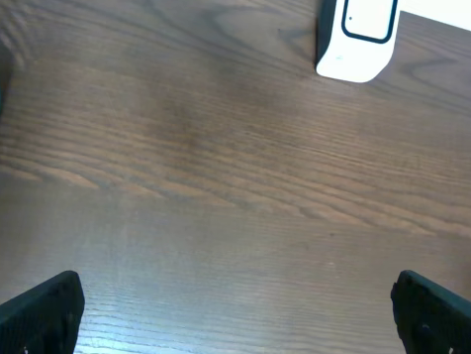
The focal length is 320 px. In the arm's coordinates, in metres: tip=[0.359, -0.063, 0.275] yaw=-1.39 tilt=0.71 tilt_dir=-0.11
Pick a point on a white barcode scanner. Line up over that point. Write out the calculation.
White barcode scanner: pixel (358, 20)
Where the gripper would land: (172, 258)
Gap right in the picture ≈ 0.209 m
Gap up in the picture ≈ 0.292 m
Picture right, in the arm's axes = (cos(yaw), sin(yaw)) = (cos(-1.39), sin(-1.39)) = (0.180, -0.984)
Picture up, in the arm's axes = (-sin(yaw), cos(yaw)) = (0.984, 0.180)
Move = gap right × picture right + gap up × picture up = 0.209 × (0.180, -0.984) + 0.292 × (0.984, 0.180) = (0.325, -0.153) m
New position = tip + move = (0.359, -0.063) + (0.325, -0.153) = (0.684, -0.216) m
Length of the move = √(0.325² + (-0.153)²) = 0.359 m
Lined up already (within 0.02 m)? 0.359 ≥ 0.02, so no
